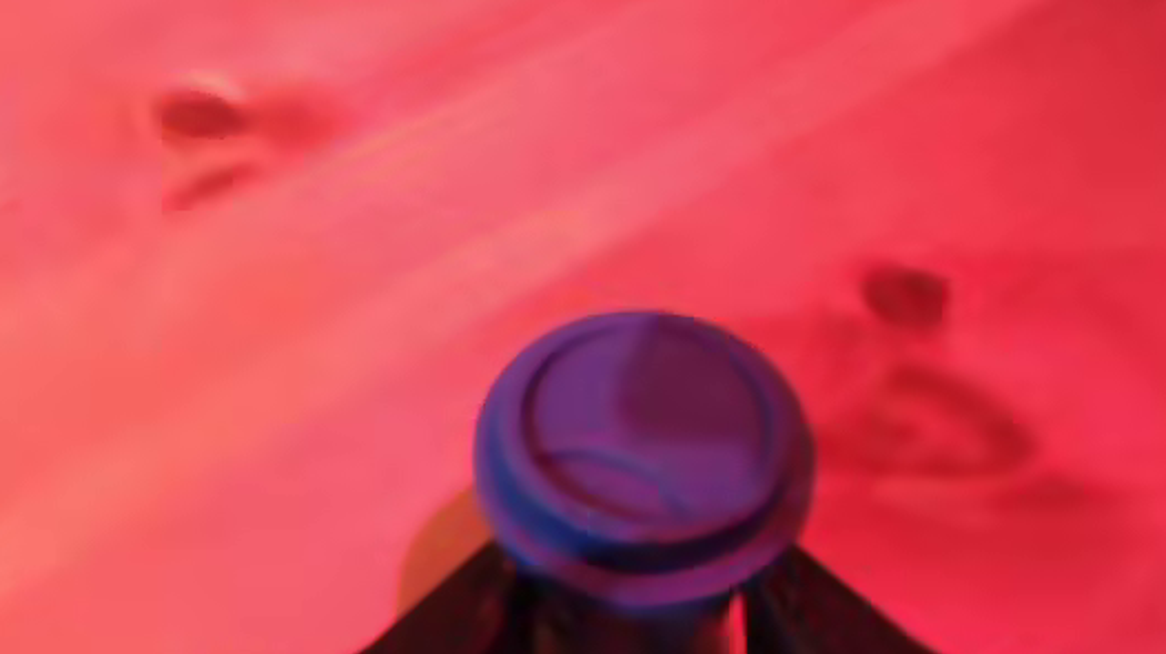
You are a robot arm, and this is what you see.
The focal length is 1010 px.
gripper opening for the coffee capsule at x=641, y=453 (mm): 32
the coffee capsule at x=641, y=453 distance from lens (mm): 99
